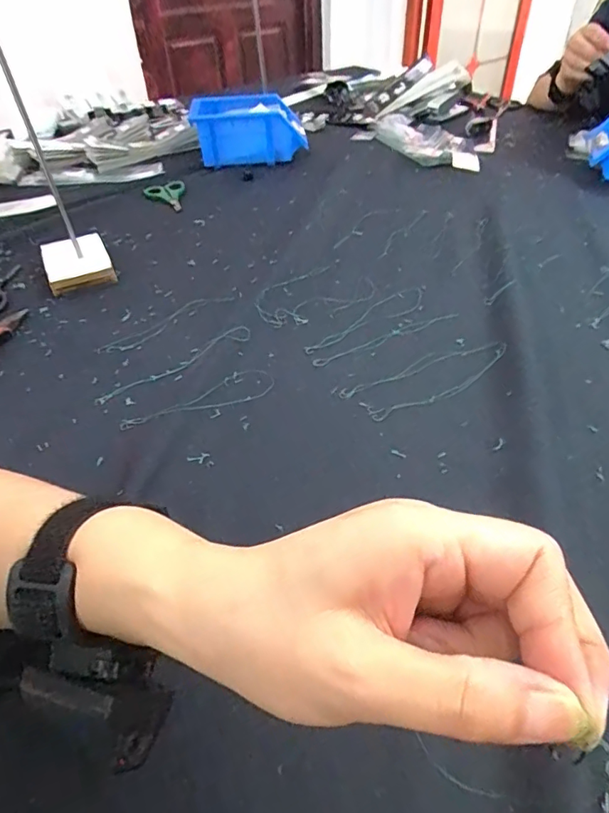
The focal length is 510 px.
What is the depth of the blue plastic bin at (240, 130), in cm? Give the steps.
Edges: (197, 134), (304, 129)
Real span ≈ 17.7 cm
Span in pixels = √((304 − 197)² + (134 − 129)²) = 107 px
Distance = focal length × real span ÷ span in pixels = 510 × 17.7 ÷ 107 = 84.4 cm
